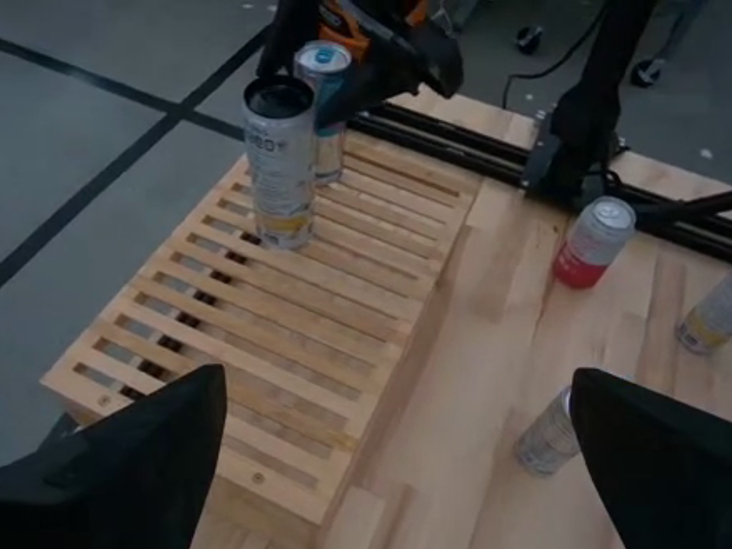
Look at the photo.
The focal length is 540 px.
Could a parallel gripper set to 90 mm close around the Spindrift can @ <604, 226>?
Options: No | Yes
Yes
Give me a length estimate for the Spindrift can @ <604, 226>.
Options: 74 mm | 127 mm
127 mm
